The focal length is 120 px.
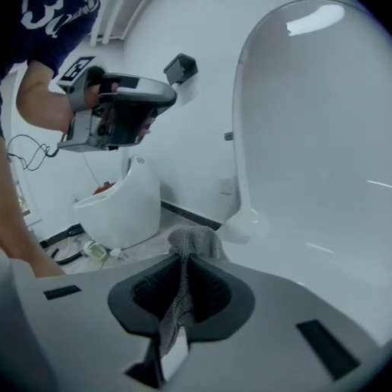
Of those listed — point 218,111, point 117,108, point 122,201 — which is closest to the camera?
point 117,108

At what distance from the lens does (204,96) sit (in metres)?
0.526

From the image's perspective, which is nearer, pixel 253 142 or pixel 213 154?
pixel 253 142

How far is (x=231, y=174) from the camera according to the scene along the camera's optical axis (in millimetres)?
608

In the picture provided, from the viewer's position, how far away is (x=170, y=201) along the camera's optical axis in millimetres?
1129

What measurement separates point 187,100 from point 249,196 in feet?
2.440

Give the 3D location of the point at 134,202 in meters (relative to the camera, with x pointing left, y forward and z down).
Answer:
(0.387, 0.671, 0.041)

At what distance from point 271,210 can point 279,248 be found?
56mm

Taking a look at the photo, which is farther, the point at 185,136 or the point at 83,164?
the point at 83,164

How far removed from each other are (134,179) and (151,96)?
61.5 centimetres

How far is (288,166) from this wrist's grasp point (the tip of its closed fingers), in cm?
16.9

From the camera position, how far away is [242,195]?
0.178m

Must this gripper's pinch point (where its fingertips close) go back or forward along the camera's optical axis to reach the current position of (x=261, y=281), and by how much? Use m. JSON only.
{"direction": "back", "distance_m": 0.048}

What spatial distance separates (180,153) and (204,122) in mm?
284

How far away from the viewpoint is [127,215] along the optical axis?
660 millimetres

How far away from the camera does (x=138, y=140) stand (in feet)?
0.541

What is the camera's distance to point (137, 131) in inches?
5.91

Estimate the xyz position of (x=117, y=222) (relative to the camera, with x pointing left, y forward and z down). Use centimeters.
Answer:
(50.1, 63.1, 16.9)

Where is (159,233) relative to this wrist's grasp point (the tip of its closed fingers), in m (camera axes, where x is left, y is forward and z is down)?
(0.265, 0.753, 0.245)

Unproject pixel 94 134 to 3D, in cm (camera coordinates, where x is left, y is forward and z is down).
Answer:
(12.9, 10.8, -8.1)

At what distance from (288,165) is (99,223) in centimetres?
87.7

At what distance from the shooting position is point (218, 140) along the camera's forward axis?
23.08 inches

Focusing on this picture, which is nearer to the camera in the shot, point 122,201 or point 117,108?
point 117,108

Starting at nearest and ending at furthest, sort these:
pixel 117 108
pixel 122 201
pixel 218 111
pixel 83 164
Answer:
pixel 117 108 → pixel 218 111 → pixel 122 201 → pixel 83 164

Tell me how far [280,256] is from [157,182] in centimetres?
78.7

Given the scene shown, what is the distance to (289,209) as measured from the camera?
132 millimetres

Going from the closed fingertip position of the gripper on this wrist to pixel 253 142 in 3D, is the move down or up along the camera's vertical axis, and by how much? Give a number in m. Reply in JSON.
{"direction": "up", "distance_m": 0.133}
